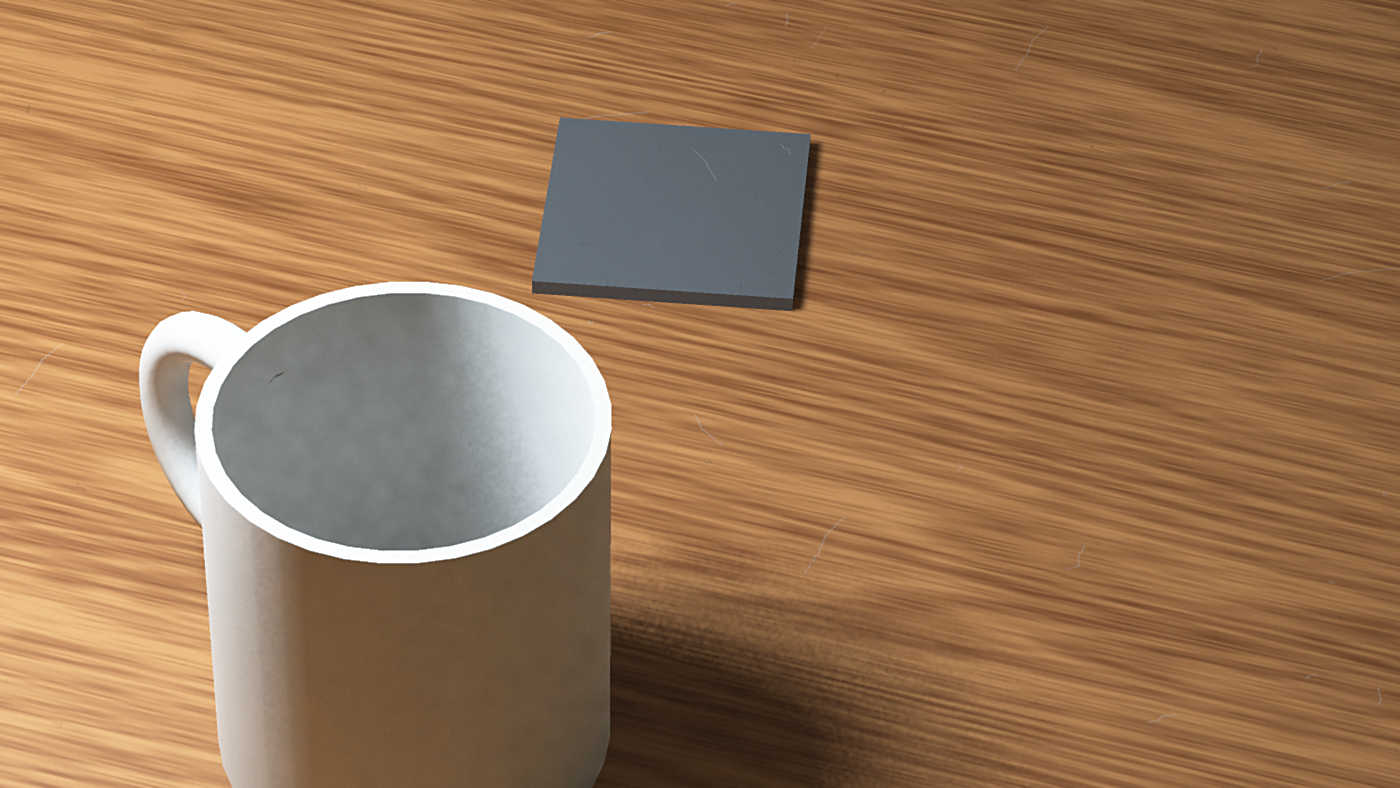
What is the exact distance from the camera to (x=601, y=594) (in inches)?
35.70

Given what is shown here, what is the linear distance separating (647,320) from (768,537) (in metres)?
0.073

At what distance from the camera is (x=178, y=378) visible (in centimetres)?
94.4

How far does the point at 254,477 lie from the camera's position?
0.927 metres

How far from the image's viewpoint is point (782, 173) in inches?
42.22

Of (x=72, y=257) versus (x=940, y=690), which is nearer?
(x=940, y=690)

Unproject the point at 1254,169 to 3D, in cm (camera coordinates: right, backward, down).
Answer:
(12.7, -108.2, -5.1)

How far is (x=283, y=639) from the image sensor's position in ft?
2.901

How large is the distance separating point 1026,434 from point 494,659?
0.174 meters

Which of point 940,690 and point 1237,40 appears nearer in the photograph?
point 940,690

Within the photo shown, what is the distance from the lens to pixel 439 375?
0.932 metres

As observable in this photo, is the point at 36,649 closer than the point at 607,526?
No

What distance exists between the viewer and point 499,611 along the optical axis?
0.877m

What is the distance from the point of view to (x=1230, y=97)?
1102 millimetres

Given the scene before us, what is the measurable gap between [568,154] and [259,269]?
0.254 feet

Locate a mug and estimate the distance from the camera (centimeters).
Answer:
(396, 469), 94.9 centimeters

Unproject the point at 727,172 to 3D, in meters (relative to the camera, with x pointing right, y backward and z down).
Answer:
(0.006, -1.072, -0.050)

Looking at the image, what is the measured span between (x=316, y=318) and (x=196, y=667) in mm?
87
